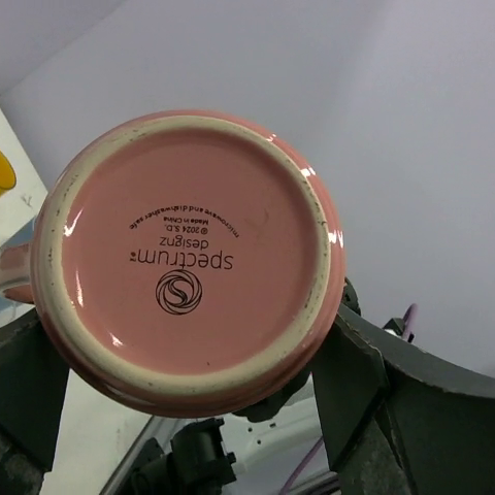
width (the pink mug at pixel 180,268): 0.079 metres
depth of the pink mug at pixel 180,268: 0.100 metres
